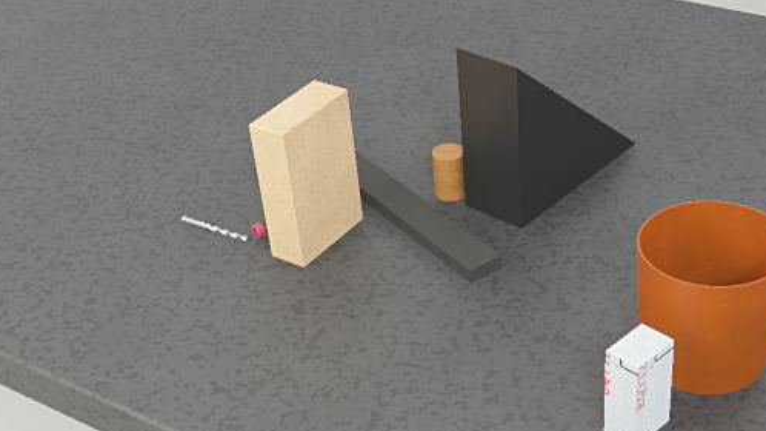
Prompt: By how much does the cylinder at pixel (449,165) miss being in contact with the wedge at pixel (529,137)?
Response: Around 0.7 cm.

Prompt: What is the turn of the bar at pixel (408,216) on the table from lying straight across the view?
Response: Around 57 deg.

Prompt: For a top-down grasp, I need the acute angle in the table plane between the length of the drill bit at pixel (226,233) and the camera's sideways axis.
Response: Around 33 deg.

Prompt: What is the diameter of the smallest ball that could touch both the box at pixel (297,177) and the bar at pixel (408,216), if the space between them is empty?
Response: Around 1.2 cm.

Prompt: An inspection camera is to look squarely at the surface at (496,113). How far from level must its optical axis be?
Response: Around 0 deg.

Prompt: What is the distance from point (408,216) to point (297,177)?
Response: Around 8.3 cm.

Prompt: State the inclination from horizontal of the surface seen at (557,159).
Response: Around 90 deg.

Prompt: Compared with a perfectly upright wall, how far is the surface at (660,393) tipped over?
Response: Around 0 deg.

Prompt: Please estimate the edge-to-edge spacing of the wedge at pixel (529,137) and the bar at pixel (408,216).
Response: Around 2.3 cm.

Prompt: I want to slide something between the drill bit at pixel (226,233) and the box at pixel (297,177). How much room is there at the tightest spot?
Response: Around 2.4 cm.

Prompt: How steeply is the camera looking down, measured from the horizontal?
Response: Around 33 deg.

